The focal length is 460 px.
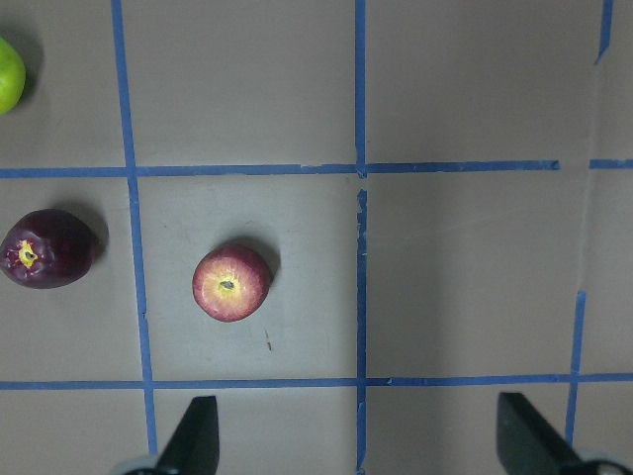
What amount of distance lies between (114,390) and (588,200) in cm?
56.0

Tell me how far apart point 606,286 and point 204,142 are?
0.458m

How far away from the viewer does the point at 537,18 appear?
1.476ft

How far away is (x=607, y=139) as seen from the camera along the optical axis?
18.50 inches

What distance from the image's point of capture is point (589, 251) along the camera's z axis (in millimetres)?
491

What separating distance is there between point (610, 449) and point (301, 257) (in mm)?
427

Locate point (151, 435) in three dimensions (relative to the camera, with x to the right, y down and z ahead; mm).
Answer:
(-194, 228, 531)

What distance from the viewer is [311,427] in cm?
52.8

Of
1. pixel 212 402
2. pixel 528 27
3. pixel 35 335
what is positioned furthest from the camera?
pixel 35 335

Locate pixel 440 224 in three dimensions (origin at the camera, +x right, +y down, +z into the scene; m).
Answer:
(0.129, -0.016, 0.486)

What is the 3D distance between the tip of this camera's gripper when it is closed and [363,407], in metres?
0.389

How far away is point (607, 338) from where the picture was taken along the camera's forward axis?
0.508m

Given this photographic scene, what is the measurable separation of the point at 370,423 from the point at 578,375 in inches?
9.46

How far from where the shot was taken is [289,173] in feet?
1.570

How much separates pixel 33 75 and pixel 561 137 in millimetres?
541

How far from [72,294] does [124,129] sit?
190 mm

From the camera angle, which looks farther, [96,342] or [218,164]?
[96,342]

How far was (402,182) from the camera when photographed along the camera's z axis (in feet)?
1.572

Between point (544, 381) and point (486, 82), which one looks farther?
point (544, 381)

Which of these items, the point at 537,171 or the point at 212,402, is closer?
the point at 212,402

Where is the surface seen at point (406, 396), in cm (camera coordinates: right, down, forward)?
(10.0, 17.8, 52.1)

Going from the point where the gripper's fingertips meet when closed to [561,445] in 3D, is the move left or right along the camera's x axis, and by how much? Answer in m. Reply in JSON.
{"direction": "right", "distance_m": 0.047}

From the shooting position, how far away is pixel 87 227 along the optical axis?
1.574 ft

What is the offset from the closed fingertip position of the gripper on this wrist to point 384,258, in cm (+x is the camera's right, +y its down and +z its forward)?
(5.8, -3.6, 33.4)

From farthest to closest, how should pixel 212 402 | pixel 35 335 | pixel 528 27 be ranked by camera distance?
pixel 35 335
pixel 528 27
pixel 212 402

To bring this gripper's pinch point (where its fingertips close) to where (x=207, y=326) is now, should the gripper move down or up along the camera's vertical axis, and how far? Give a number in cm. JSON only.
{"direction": "down", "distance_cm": 3.9}

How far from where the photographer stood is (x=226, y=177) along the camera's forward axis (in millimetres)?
479
